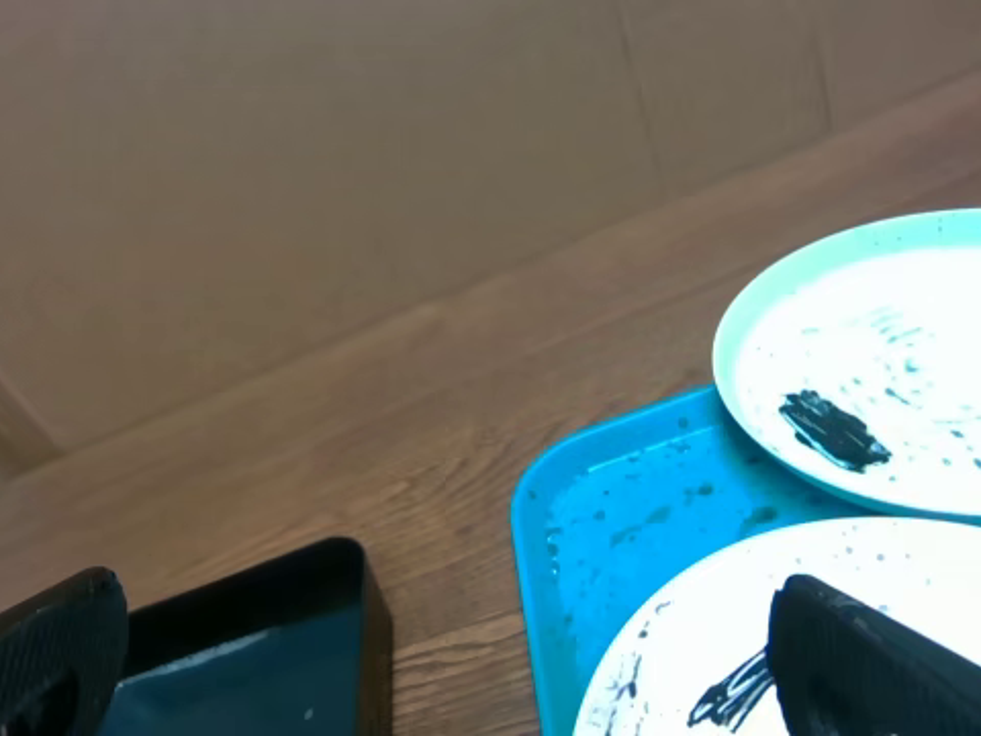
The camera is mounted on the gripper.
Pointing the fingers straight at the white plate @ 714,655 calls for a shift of 4 in to the right and 5 in down.
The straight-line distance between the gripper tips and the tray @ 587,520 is 9 in.
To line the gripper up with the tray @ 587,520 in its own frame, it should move 3 in to the right and 5 in down.
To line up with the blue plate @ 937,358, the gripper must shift right.
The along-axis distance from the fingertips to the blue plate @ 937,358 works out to 8 in.
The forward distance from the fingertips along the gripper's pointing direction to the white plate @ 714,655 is 4 in.
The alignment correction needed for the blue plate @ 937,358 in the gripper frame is 9 in to the right and 2 in down.
